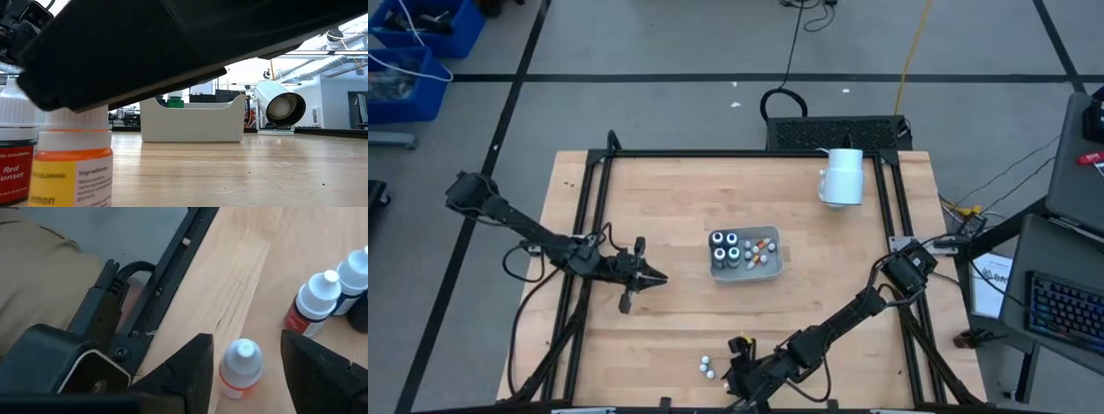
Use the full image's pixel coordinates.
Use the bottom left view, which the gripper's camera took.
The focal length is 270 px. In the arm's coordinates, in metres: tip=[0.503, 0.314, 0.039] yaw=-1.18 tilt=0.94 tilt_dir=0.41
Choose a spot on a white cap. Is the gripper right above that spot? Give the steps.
White cap: pixel (240, 368)
Going straight down, the gripper lands at: (244, 364)
Error right in the picture: about -0.003 m
Error up in the picture: about -0.014 m
Picture right, in the arm's axes = (cos(yaw), sin(yaw)) = (cos(-1.18), sin(-1.18)) = (0.381, -0.925)
Picture up, in the arm's axes = (-sin(yaw), cos(yaw)) = (0.925, 0.381)
Move = error right * picture right + error up * picture up = -0.003 * (0.381, -0.925) + (-0.014) * (0.925, 0.381) = (-0.014, -0.003) m
Goal = tip + move = (0.503, 0.314) + (-0.014, -0.003) = (0.489, 0.311) m
Distance to move = sqrt((-0.014)^2 + (-0.003)^2) = 0.014 m
Lined up (within 0.02 m)? 0.014 < 0.02, so yes
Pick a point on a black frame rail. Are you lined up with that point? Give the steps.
Black frame rail: pixel (196, 227)
Going straight down, the gripper lands at: (244, 364)
Error right in the picture: about -0.030 m
Error up in the picture: about 0.097 m
Picture right, in the arm's axes = (cos(yaw), sin(yaw)) = (cos(-1.18), sin(-1.18)) = (0.381, -0.925)
Picture up, in the arm's axes = (-sin(yaw), cos(yaw)) = (0.925, 0.381)
Move = error right * picture right + error up * picture up = -0.030 * (0.381, -0.925) + 0.097 * (0.925, 0.381) = (0.078, 0.065) m
Goal = tip + move = (0.503, 0.314) + (0.078, 0.065) = (0.581, 0.379) m
Distance to move = sqrt(0.078^2 + 0.065^2) = 0.102 m
Lined up (within 0.02 m)? 0.102 >= 0.02, so no
